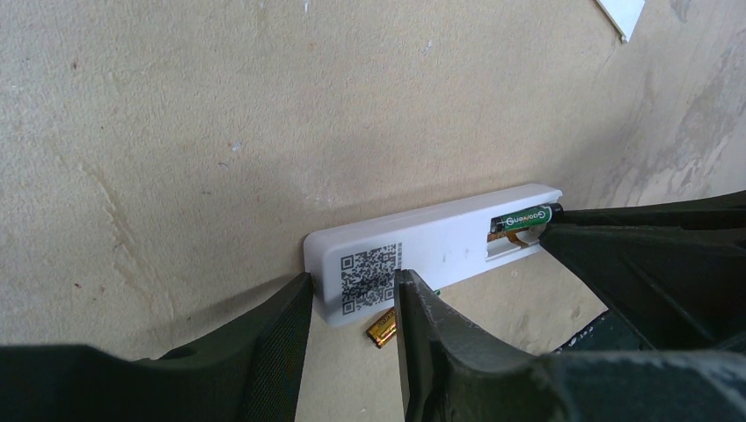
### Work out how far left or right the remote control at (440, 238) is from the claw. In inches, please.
right by 1.4in

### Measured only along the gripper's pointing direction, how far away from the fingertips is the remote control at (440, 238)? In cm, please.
~2.2cm

